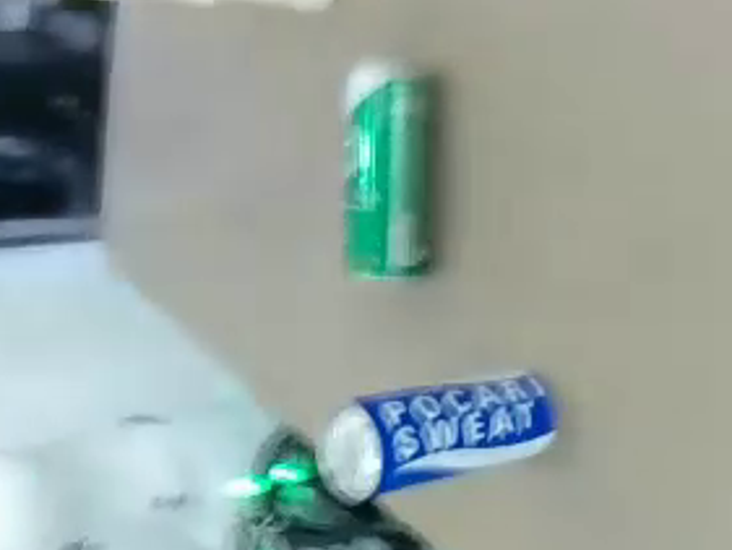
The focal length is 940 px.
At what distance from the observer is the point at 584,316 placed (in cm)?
50.9

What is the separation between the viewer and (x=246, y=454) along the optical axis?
0.988 metres

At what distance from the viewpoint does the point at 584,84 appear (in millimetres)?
496

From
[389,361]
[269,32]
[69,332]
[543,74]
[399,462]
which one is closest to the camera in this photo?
[399,462]

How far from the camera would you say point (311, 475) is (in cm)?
95.2

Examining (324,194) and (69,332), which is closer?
(324,194)

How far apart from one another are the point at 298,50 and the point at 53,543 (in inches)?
20.63

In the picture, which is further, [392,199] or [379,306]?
[379,306]

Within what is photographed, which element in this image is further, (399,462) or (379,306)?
(379,306)

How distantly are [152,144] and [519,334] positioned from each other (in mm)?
521

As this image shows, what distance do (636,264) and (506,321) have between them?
0.105m

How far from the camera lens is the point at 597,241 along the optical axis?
1.639 feet

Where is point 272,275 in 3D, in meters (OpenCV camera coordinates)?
(-0.077, -0.001, 0.768)

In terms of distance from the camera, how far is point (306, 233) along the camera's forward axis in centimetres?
72.5

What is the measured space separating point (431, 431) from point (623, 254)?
13.9 cm

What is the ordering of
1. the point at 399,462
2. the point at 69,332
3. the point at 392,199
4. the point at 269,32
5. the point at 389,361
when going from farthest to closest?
the point at 69,332 > the point at 269,32 > the point at 389,361 > the point at 392,199 > the point at 399,462

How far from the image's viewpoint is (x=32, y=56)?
2955mm

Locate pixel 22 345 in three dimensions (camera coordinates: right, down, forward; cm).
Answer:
(-73.6, 13.5, 191.4)

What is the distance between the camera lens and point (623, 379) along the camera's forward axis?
489 mm

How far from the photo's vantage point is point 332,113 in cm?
68.1

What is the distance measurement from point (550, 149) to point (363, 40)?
188 millimetres

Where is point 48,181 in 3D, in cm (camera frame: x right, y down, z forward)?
(-116.0, -36.8, 331.3)

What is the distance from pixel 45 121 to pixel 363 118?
275.9 centimetres
